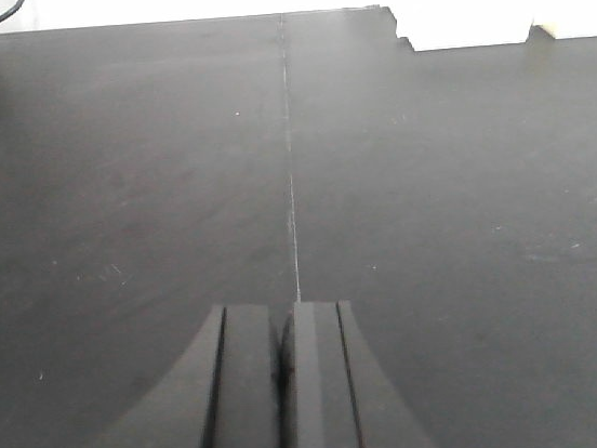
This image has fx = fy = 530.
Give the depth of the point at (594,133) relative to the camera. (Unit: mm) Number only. 445
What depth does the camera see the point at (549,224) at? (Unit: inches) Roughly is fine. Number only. 14
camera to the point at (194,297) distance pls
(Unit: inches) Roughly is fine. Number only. 12
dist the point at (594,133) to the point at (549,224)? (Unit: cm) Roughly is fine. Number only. 14
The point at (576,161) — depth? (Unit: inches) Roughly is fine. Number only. 16
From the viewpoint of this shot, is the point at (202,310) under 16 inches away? Yes.
